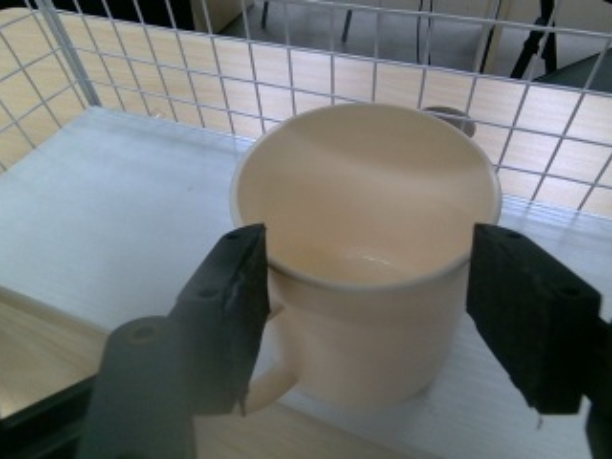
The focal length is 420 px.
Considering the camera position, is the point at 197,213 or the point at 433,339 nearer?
the point at 433,339

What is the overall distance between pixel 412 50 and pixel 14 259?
5.772 ft

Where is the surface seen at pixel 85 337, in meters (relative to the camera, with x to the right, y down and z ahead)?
(-0.113, 0.056, 0.220)

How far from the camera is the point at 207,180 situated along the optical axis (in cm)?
26.9

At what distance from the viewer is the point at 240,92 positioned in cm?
35.6

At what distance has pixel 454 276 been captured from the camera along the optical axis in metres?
0.098

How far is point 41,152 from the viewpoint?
0.303 m

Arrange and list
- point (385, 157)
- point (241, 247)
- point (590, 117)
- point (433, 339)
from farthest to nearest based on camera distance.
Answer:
point (590, 117), point (385, 157), point (433, 339), point (241, 247)

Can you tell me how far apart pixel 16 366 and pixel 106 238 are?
7.5 cm

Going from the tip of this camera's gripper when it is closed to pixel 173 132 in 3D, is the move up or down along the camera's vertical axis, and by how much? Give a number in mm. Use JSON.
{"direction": "up", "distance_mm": 76}

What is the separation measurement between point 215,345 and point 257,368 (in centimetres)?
12.2

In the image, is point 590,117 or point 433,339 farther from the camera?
point 590,117

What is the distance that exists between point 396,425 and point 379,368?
0.049 metres

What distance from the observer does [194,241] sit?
236 mm

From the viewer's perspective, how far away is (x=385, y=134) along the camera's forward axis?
0.172 meters

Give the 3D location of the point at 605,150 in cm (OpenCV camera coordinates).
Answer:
(21.1, -5.6, 27.8)

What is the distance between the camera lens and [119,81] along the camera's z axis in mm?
383

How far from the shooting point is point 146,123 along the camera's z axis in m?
0.318

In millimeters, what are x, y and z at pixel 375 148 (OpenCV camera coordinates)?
(30, -35, 176)

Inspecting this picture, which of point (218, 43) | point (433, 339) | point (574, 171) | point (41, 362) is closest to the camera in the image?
point (433, 339)

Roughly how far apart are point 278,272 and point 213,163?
0.647ft

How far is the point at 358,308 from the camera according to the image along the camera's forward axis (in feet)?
0.309

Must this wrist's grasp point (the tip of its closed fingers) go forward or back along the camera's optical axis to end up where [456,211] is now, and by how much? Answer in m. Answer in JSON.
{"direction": "forward", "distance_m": 0.050}

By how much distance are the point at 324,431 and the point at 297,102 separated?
25.4 centimetres

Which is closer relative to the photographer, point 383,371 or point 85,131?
point 383,371

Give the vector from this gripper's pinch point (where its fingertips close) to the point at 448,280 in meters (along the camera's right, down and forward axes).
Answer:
(0.018, 0.006, -0.014)

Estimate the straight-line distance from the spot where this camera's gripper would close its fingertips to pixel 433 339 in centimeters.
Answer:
3.6
